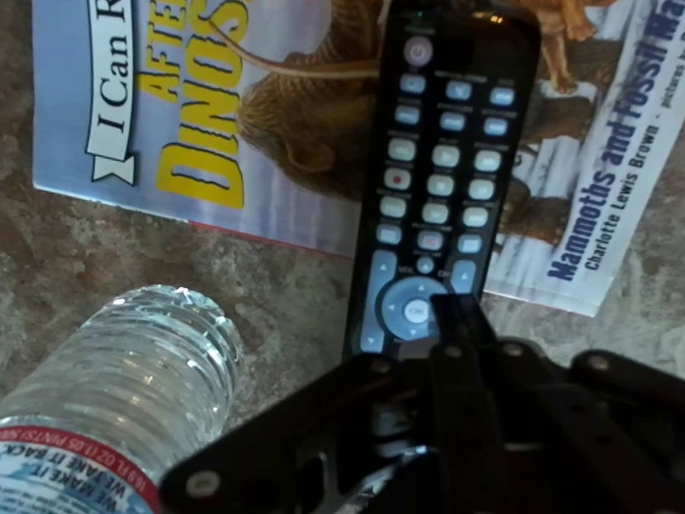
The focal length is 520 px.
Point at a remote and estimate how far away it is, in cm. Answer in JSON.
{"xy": [462, 47], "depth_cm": 16.4}
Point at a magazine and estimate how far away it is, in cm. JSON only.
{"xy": [192, 136], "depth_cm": 19.7}
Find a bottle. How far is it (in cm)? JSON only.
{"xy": [119, 407], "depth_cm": 15.0}
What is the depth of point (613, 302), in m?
0.219
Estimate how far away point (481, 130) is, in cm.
17.3
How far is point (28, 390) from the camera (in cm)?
15.3
